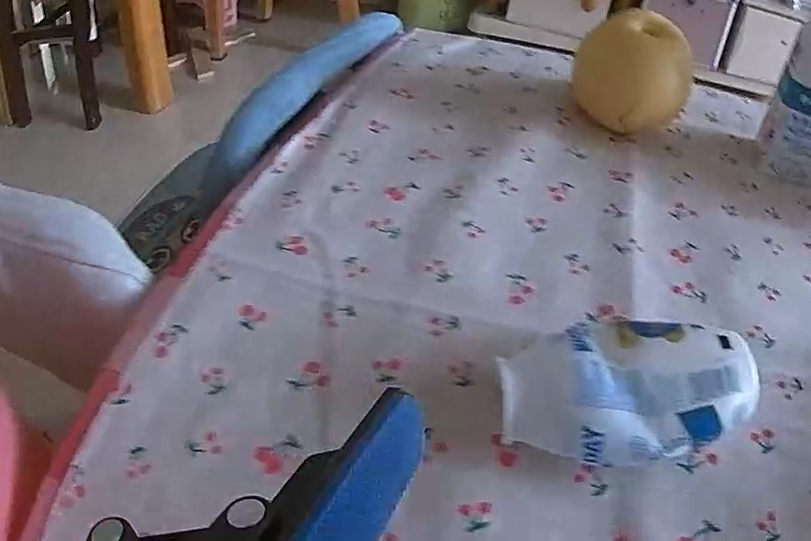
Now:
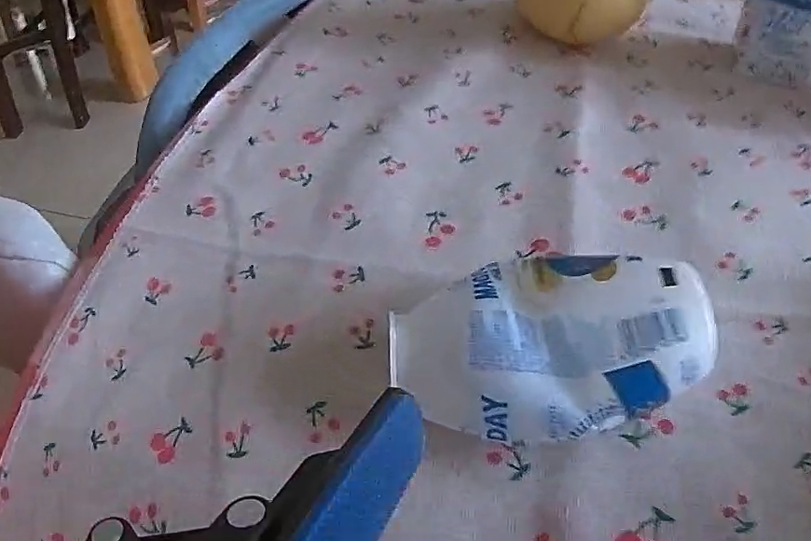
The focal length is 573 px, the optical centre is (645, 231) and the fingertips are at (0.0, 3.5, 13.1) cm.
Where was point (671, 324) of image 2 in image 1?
[728, 378]
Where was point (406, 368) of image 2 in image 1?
[520, 405]
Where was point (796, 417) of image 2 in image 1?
[810, 456]
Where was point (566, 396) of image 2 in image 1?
[646, 430]
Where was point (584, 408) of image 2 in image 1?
[660, 439]
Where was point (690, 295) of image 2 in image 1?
[742, 357]
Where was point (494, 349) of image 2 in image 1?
[593, 391]
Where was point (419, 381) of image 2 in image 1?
[528, 414]
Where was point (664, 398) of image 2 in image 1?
[717, 435]
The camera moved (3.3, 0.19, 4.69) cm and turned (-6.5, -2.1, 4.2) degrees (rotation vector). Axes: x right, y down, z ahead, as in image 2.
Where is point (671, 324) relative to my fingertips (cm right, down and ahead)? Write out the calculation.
Same point in image 1: (728, 378)
Lens distortion: small
With the camera's turn undone = (728, 378) rotated by (6.5, 2.1, -4.2) degrees = (756, 304)
Disparity in x = 756 - 671 = 85 px
Pixels from centre = 756 - 645 = 111 px
Depth = (focal length × move right - pixels from centre × move ahead) / disparity = (573 × 3.3 - 111 × 4.69) / 85 = (1890.9 - 520.59) / 85 = 1370.31 / 85 = 16.1 cm
Right of the camera = (x - centre x) × depth / focal length = (671 - 645) × 16.1 / 573 = 0.7 cm
Down from the camera = (y - centre y) × depth / focal length = (324 - 231) × 16.1 / 573 = 2.6 cm
From the fingertips = (right, down, depth) - fingertips = (0.7, 2.6, 16.1) - (0.0, 3.5, 13.1) = (0.7, -0.9, 3.0) cm
Between the fingers? no
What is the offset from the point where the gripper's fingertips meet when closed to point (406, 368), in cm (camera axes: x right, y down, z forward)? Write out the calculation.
Same point in image 1: (520, 405)
Lens distortion: too large to triangulate
Depth ≈ 14.4 cm
Right of the camera ≈ -6.5 cm
Down from the camera ≈ 3.8 cm
From the fingertips = (right, down, depth) - fingertips = (-6.5, 3.8, 14.4) - (0.0, 3.5, 13.1) = (-6.5, 0.3, 1.3) cm
Between the fingers? no
